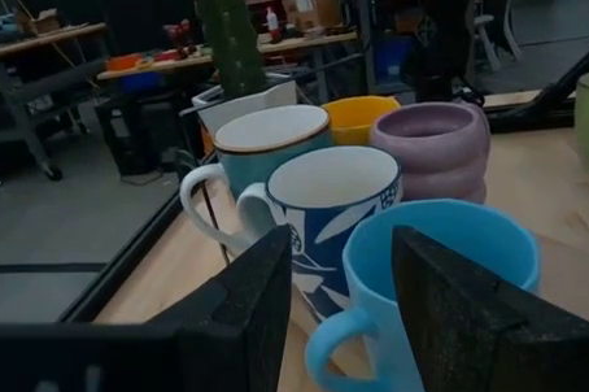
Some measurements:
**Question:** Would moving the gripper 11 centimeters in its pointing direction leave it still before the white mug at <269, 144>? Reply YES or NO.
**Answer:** YES

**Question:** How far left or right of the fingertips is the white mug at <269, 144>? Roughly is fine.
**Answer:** Close to 4 centimeters left.

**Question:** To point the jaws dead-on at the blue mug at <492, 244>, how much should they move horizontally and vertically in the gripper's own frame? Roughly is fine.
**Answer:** It's 8 centimeters right and 5 centimeters down in the gripper's frame.

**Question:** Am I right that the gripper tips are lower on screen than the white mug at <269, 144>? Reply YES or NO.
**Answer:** YES.

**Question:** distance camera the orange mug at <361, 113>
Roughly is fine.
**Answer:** I'd estimate 38 centimeters.

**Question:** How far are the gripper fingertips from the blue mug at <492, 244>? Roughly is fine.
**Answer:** 12 centimeters.

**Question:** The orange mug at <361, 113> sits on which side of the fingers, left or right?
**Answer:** From what I can see, right.

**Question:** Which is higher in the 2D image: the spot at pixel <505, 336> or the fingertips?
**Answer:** In the 2D image, the fingertips appear higher than the spot at pixel <505, 336>.

